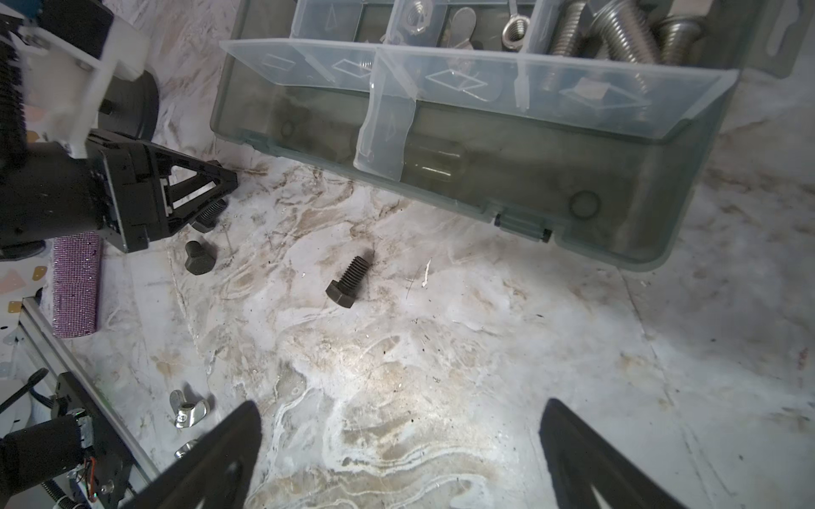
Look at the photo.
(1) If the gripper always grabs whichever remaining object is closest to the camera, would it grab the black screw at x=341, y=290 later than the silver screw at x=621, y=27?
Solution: yes
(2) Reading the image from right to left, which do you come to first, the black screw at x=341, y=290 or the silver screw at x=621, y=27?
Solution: the silver screw
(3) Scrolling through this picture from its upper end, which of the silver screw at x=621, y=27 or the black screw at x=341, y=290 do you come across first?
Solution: the silver screw
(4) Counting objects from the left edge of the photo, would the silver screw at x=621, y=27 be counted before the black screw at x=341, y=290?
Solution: no
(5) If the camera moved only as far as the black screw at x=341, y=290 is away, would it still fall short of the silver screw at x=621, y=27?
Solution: no
